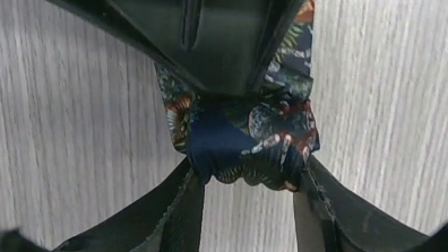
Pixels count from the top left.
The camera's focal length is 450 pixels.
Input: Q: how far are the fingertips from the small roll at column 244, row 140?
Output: Looks like 0.9 inches.
